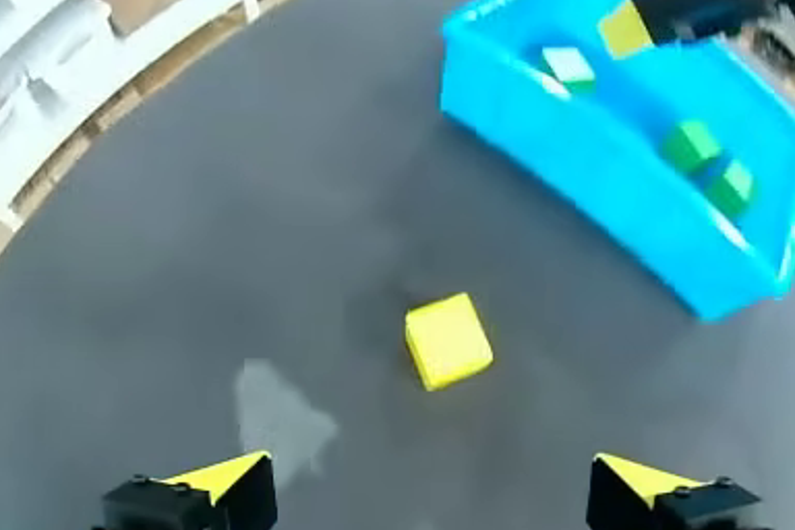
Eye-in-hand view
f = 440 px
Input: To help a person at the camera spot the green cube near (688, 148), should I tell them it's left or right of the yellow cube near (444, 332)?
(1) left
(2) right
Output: 2
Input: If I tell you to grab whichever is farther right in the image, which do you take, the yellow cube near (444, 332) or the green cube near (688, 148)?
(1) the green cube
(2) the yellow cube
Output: 1
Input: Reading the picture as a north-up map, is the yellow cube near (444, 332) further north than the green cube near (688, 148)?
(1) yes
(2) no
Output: 2
